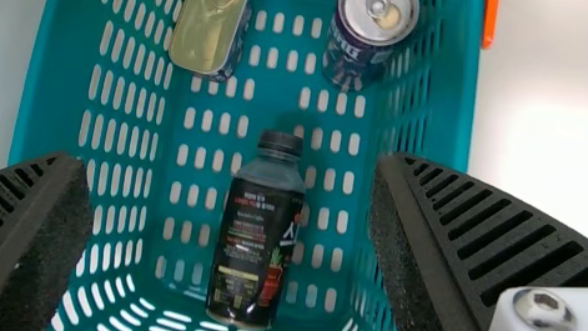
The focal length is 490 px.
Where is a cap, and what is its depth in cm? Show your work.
Pixel: (272, 140)
Opposite edges: (259, 137), (301, 146)
Size in pixels = sqrt((301 - 259)^2 + (146 - 137)^2) = 43 px
Real size ≈ 3.7 cm
Depth = focal length * real size / size in pixels = 490 * 3.7 / 43 = 42.2 cm
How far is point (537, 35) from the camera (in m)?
0.33
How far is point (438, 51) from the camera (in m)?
0.32
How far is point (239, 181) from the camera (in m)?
0.41
